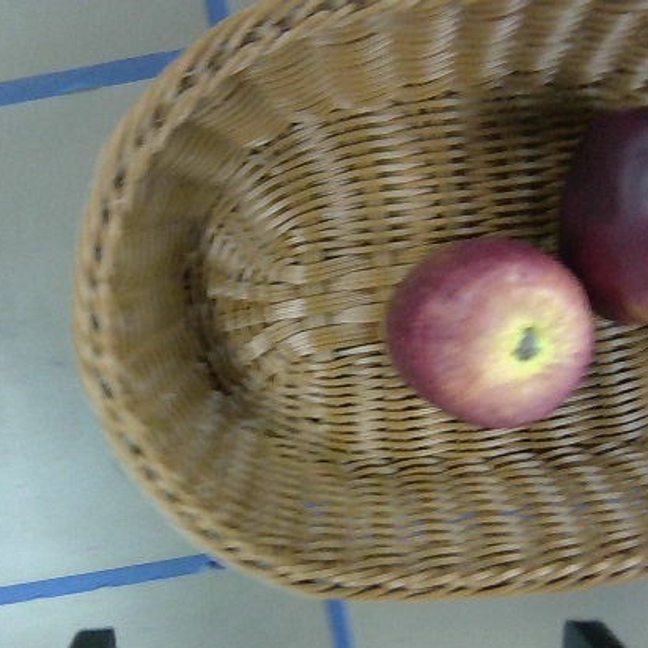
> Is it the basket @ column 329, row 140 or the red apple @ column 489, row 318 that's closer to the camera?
red apple
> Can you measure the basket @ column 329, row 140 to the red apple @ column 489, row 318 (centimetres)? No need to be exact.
11
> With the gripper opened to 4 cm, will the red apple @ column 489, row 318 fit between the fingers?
no
